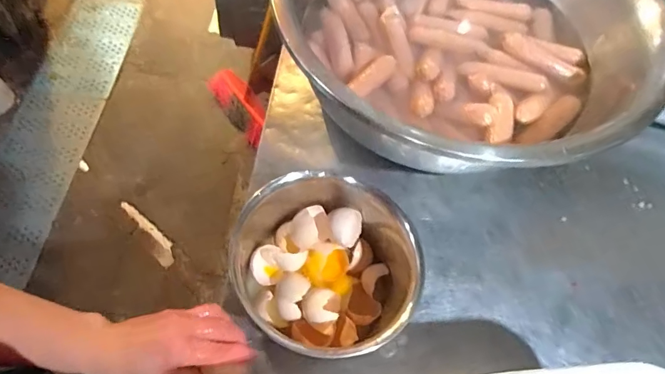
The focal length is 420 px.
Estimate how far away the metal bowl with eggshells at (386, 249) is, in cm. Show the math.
Edge pixels: (227, 264), (424, 264)
Physical size ≈ 20.8 cm
Apparent size = 424 - 227 = 197 px
Depth = focal length × physical size / apparent size = 420 × 20.8 / 197 = 44.3 cm
